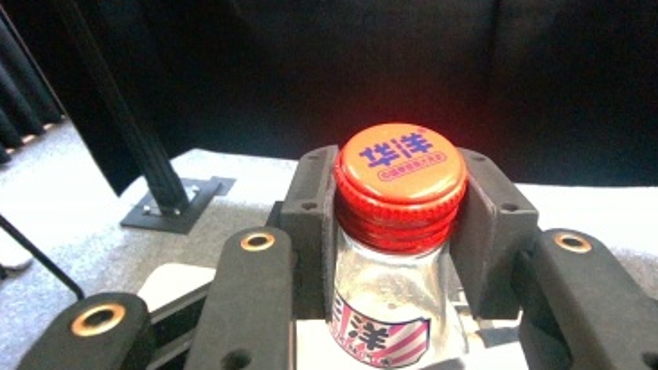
What's the red cap at (400, 164)'s width? -> About 28 mm.
Give the depth of the label at (383, 343) relative to the camera. -> About 95 mm.
Find the distance between the red cap at (400, 164) and the label at (383, 343). -> About 44 mm.
Find the distance between the red cap at (400, 164) and the camera. -> About 92 mm.
